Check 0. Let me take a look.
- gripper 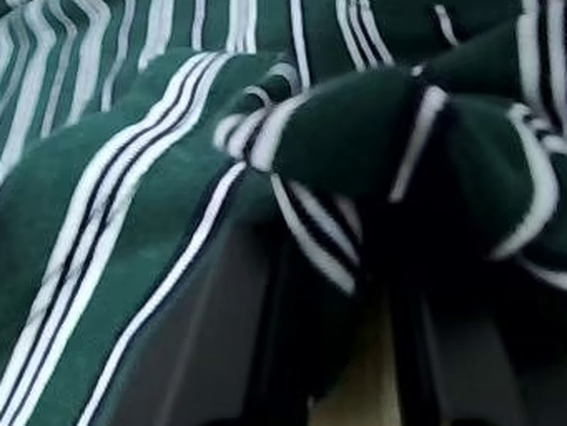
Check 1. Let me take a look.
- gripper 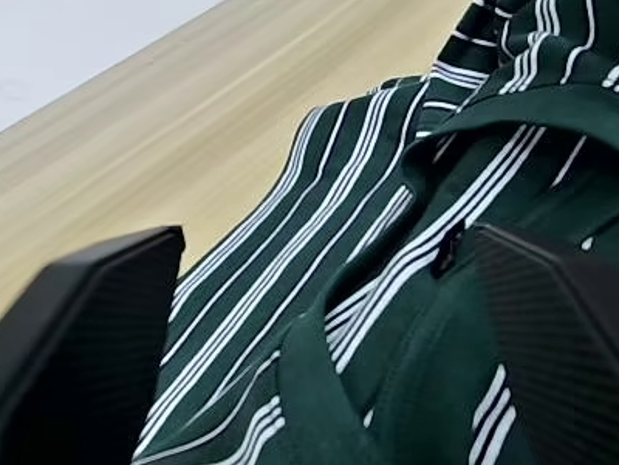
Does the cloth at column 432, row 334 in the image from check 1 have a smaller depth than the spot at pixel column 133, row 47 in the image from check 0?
Yes
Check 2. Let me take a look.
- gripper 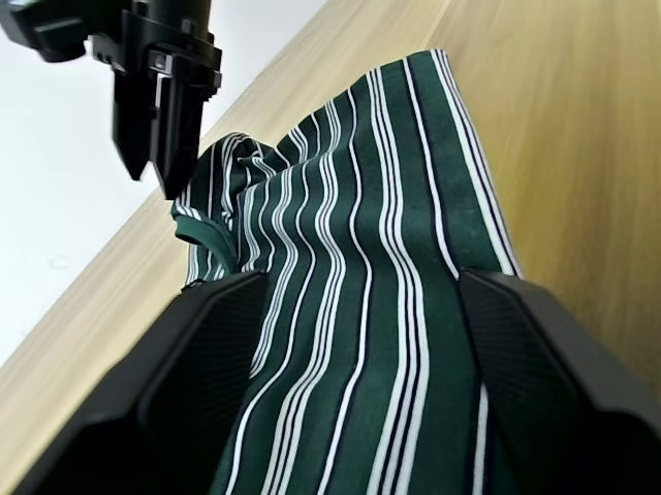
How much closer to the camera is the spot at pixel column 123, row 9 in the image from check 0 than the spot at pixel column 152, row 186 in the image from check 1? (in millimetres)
147
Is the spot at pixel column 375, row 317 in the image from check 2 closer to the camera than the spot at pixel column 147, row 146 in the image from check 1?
Yes
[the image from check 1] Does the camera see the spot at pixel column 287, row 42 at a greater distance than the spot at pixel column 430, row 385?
Yes
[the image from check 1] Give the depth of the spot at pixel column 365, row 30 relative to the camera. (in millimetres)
414
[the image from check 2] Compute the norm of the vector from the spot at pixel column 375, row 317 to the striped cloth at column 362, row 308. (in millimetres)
9
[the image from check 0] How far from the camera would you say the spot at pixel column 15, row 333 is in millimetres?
125
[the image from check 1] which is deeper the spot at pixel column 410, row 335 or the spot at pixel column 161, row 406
spot at pixel column 161, row 406
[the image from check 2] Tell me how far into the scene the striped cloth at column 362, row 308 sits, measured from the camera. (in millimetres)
134
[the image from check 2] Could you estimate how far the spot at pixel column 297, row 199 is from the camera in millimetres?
212
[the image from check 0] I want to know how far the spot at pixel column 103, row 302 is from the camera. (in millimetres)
116
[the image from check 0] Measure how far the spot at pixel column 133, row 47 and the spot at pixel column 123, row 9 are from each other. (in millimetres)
20
